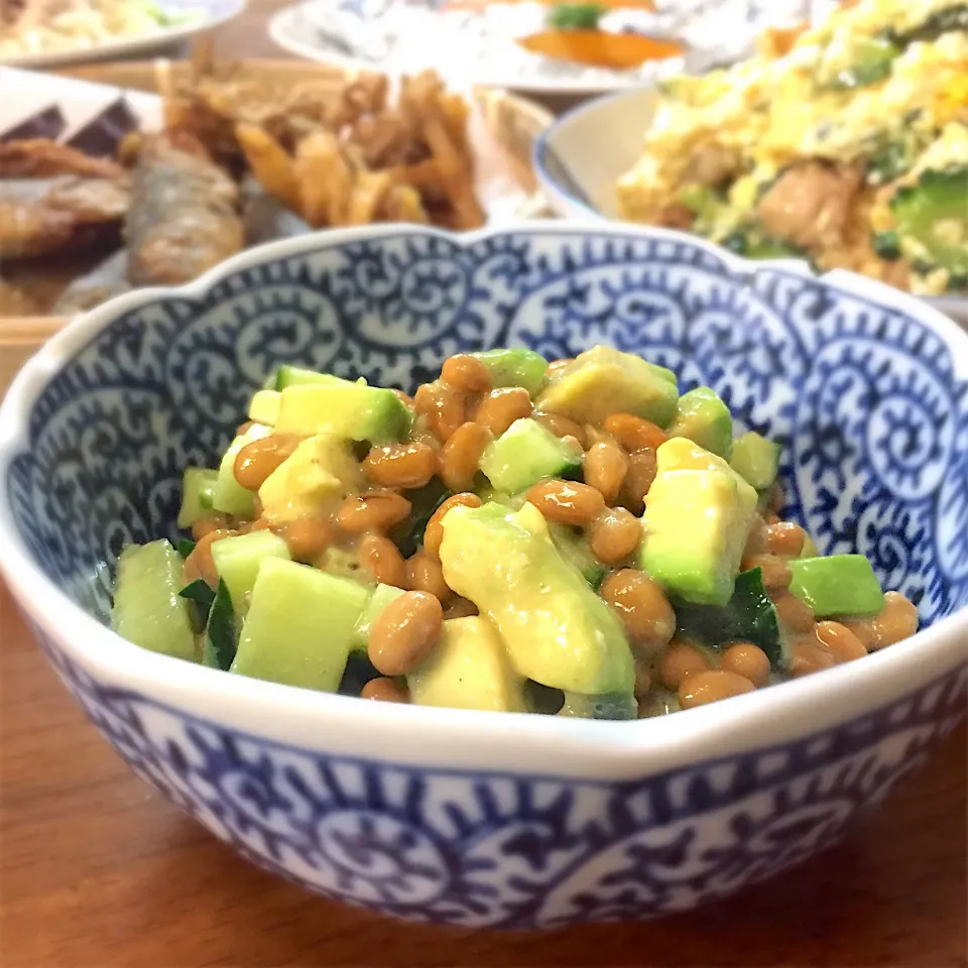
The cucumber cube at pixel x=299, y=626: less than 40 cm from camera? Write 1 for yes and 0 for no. 1
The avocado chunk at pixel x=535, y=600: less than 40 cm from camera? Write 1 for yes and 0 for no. 1
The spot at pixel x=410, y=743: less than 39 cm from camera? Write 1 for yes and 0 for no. 1
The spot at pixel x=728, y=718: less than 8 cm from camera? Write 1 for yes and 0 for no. 0
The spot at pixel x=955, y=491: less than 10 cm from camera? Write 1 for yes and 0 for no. 0
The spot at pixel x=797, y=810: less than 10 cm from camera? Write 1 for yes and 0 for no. 0
